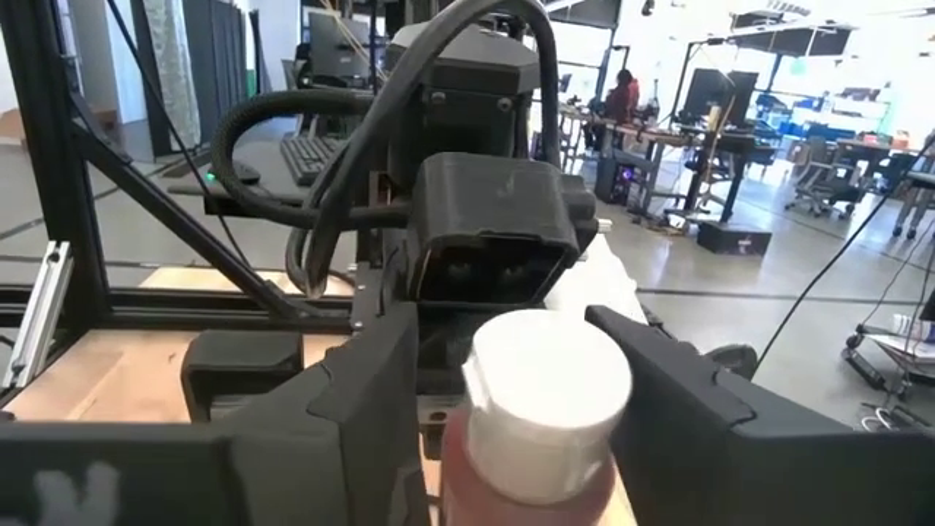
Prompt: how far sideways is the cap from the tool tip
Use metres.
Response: right: 0.004 m

